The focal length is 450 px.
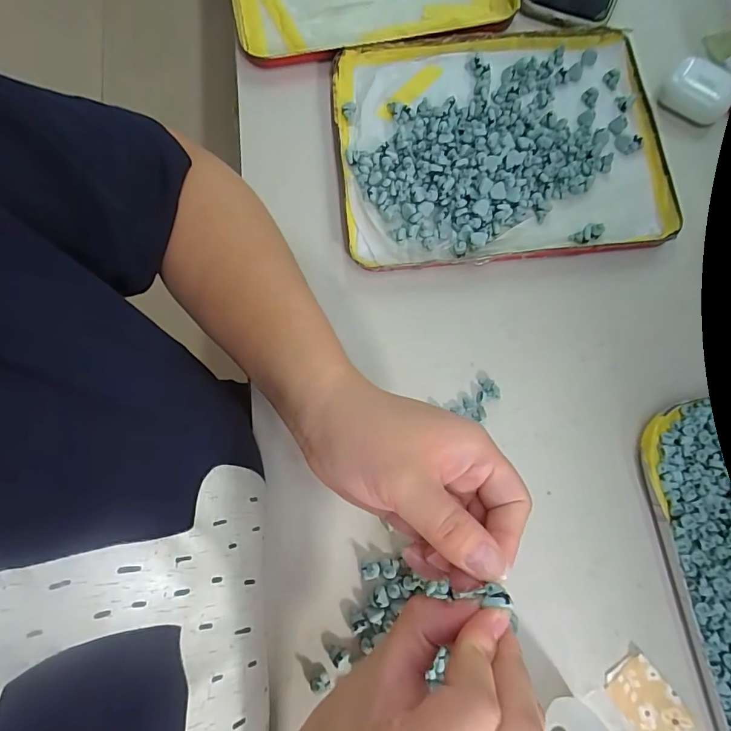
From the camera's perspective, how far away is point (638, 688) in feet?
0.879

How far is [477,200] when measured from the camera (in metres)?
0.332

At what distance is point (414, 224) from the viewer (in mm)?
335

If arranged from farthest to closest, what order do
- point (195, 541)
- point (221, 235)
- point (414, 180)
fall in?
1. point (414, 180)
2. point (221, 235)
3. point (195, 541)

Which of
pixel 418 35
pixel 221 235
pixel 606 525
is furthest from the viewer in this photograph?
pixel 418 35

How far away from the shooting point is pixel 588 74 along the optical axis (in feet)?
1.238

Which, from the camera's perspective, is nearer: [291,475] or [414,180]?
[291,475]

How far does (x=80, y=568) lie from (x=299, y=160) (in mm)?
459

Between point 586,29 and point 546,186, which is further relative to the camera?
point 586,29

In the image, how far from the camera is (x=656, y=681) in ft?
0.879

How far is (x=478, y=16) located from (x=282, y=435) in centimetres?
40.4

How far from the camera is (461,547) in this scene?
0.184 metres

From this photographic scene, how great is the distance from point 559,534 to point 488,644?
0.147 m

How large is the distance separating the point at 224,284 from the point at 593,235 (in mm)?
270

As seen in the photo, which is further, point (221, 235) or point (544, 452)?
point (544, 452)

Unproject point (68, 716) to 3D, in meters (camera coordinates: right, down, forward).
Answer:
(-0.103, 0.121, 0.155)

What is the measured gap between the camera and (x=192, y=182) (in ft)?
0.910

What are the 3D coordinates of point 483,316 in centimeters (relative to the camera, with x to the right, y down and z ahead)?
(8.4, -3.5, 32.2)

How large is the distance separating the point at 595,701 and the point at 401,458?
0.706 feet

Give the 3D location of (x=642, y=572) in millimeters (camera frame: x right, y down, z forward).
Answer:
(174, 130, 282)

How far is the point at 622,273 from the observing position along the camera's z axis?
336 millimetres

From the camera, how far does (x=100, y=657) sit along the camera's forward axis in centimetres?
17.1

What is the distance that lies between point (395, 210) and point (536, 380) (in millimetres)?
163
